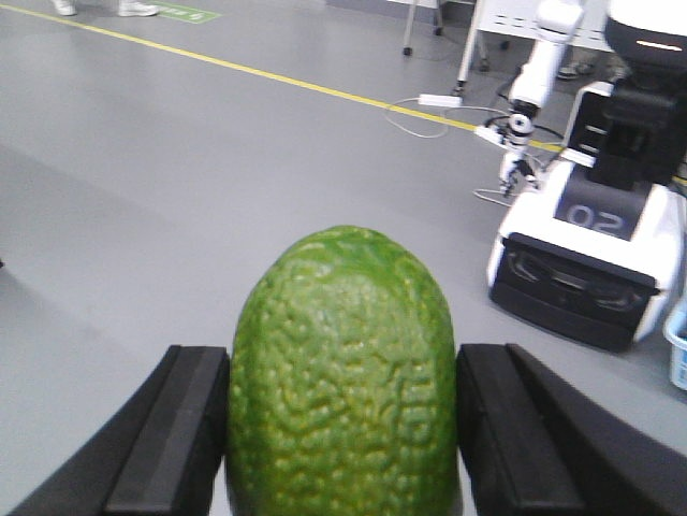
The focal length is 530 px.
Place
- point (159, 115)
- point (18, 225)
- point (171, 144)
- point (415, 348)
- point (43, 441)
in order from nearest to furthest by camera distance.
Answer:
point (415, 348) → point (43, 441) → point (18, 225) → point (171, 144) → point (159, 115)

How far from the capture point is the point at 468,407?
10.5cm

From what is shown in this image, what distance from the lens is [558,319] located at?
153.2 cm

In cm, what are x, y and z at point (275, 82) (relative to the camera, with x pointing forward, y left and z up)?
(319.7, 40.3, 95.4)

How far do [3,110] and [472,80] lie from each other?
2.62 meters

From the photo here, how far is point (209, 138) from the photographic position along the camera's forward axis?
2.60m

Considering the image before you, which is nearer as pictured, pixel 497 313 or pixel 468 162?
pixel 497 313

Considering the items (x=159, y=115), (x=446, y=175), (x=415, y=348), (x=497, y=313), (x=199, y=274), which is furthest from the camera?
(x=159, y=115)

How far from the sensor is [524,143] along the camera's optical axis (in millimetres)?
1541

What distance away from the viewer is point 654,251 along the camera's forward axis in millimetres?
1402

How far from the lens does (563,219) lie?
1.50 meters

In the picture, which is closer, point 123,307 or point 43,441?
point 43,441

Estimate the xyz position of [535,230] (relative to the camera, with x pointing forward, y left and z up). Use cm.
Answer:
(150.1, -54.7, 2.7)

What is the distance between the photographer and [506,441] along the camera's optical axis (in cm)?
9.0

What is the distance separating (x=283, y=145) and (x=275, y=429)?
251.4cm

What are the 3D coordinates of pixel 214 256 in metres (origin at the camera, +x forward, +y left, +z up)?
(1.867, 0.452, -0.057)

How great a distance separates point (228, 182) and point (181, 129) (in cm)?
59.6

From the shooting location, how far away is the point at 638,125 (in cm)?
129.6

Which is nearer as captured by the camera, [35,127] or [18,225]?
[18,225]

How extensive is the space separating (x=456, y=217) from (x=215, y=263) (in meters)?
0.94

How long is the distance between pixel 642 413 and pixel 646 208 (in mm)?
530

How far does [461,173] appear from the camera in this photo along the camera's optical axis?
7.710ft

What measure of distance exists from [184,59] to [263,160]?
1.49 metres
